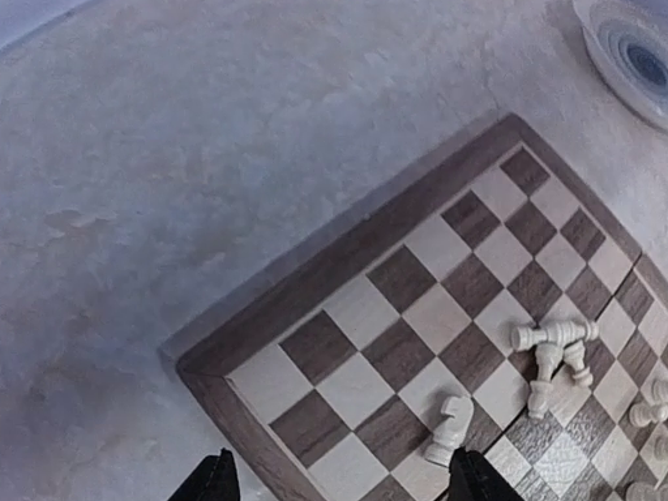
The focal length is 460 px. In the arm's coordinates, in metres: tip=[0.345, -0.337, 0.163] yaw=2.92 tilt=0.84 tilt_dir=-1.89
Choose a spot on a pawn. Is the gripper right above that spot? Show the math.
Pawn: at (643, 415)
Going straight down, the gripper lands at: (311, 446)
Gap right in the picture ≈ 0.207 m
Gap up in the picture ≈ -0.003 m
Picture right, in the arm's axes = (cos(yaw), sin(yaw)) = (cos(2.92), sin(2.92)) = (-0.976, 0.220)
Picture up, in the arm's axes = (-sin(yaw), cos(yaw)) = (-0.220, -0.976)
Move = gap right * picture right + gap up * picture up = 0.207 * (-0.976, 0.220) + (-0.003) * (-0.220, -0.976) = (-0.201, 0.048) m
New position = tip + move = (0.345, -0.337) + (-0.201, 0.048) = (0.144, -0.289) m
Length of the move = sqrt((-0.201)^2 + 0.048^2) = 0.207 m
Lined up (within 0.02 m)? 0.207 >= 0.02, so no
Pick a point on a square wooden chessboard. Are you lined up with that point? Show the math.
Square wooden chessboard: at (325, 380)
Going straight down, the gripper lands at: (311, 446)
Gap right in the picture ≈ 0.007 m
Gap up in the picture ≈ 0.034 m
Picture right, in the arm's axes = (cos(yaw), sin(yaw)) = (cos(2.92), sin(2.92)) = (-0.976, 0.220)
Picture up, in the arm's axes = (-sin(yaw), cos(yaw)) = (-0.220, -0.976)
Move = gap right * picture right + gap up * picture up = 0.007 * (-0.976, 0.220) + 0.034 * (-0.220, -0.976) = (-0.014, -0.032) m
New position = tip + move = (0.345, -0.337) + (-0.014, -0.032) = (0.331, -0.369) m
Length of the move = sqrt((-0.014)^2 + (-0.032)^2) = 0.035 m
Lined up (within 0.02 m)? 0.035 >= 0.02, so no
